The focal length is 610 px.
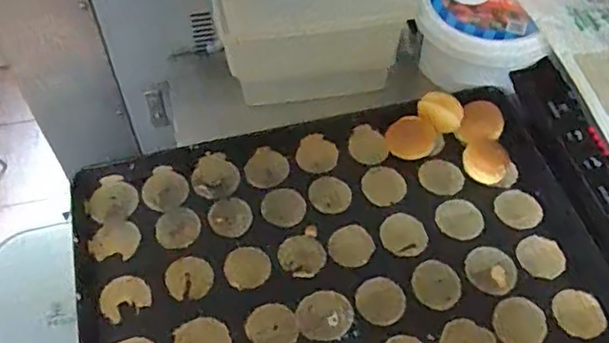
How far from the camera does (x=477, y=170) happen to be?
80.0 cm

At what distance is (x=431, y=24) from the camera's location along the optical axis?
792 millimetres

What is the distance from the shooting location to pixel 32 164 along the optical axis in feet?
5.720

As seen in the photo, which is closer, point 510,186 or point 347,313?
point 347,313

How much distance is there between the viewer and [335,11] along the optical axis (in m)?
0.804

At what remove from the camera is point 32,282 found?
42.27 inches

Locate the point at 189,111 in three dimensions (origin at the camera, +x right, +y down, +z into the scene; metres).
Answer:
(-0.189, -0.099, 1.012)

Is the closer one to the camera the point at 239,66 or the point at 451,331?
the point at 451,331

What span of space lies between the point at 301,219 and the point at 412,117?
21.3 cm

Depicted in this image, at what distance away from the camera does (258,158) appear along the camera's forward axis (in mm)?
807

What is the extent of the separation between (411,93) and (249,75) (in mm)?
265

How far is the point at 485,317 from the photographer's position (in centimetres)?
69.0

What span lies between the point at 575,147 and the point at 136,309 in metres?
0.583

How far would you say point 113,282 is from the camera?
0.715m

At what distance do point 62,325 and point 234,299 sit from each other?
47.2 cm

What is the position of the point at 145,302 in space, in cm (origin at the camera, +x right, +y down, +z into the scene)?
(-18.2, 15.0, 70.4)

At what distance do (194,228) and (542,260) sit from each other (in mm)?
428

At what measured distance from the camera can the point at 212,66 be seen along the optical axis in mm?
951

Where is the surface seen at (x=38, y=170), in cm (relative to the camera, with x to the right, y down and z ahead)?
(-74.5, -0.2, 173.7)

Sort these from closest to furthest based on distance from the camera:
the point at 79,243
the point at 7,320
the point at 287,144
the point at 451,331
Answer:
the point at 451,331
the point at 79,243
the point at 287,144
the point at 7,320

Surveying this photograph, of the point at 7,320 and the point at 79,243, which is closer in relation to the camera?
the point at 79,243

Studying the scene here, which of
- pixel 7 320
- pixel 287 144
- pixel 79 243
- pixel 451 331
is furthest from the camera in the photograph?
pixel 7 320

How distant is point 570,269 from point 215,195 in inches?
17.71
